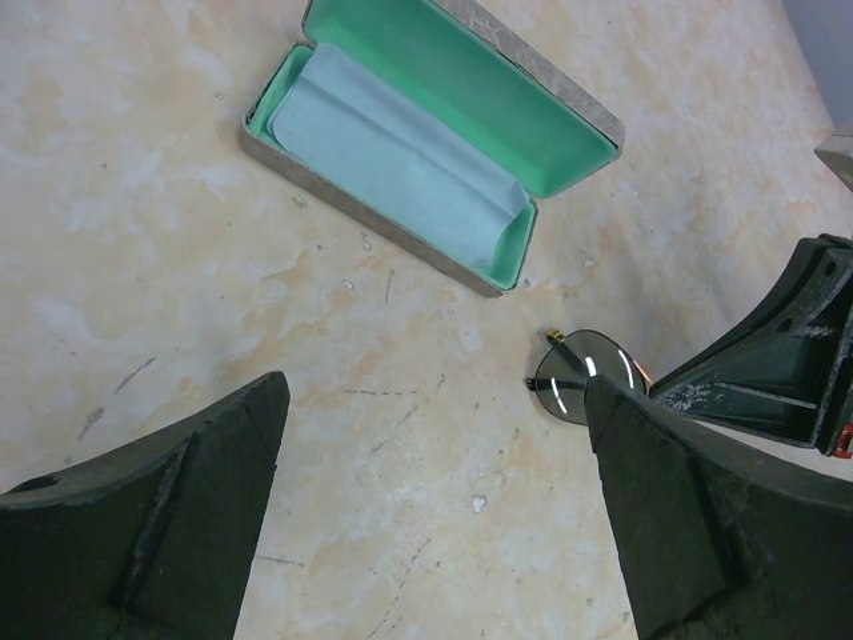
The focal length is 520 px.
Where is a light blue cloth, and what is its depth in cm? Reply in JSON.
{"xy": [341, 120], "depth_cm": 26.8}
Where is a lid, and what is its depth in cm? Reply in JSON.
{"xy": [407, 40], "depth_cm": 24.0}
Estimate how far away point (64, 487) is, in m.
0.07
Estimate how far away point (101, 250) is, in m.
0.21
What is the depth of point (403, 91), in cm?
26.6
